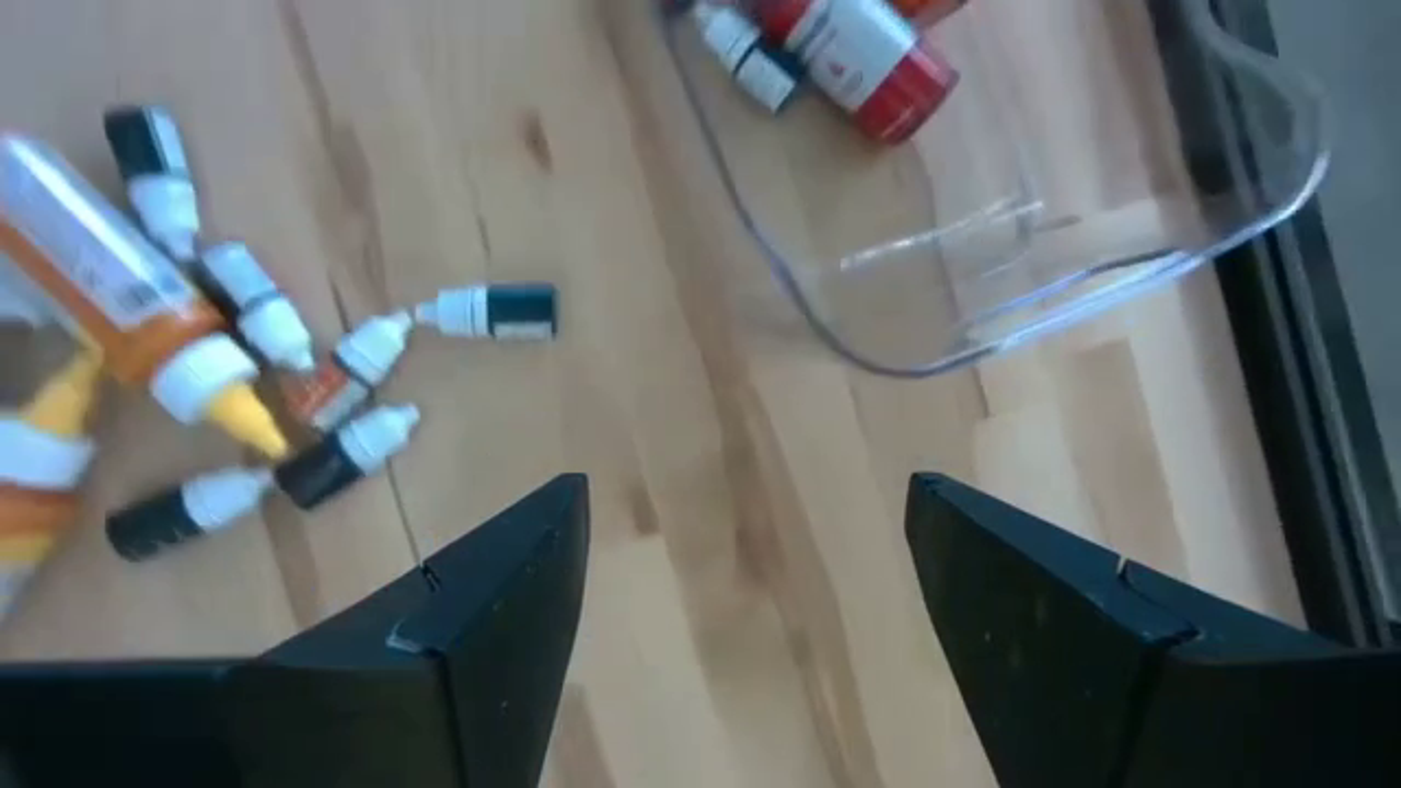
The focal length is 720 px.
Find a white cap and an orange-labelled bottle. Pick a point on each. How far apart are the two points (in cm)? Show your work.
White cap: pixel (211, 364), depth: about 22.1 cm
Orange-labelled bottle: pixel (90, 270), depth: about 20.9 cm
Difference across the image: about 3.9 cm
Depth difference = 22.1 - 20.9 = 1.2 cm
Total distance = sqrt(difference across the image^2 + depth difference^2) = sqrt(3.9^2 + 1.2^2) = 4.1 cm
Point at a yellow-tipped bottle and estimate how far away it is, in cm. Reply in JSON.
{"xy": [47, 449], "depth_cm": 21.3}
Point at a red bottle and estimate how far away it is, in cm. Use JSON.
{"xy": [878, 68], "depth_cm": 25.7}
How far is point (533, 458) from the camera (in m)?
0.264
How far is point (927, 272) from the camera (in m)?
0.295
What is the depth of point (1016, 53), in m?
0.302
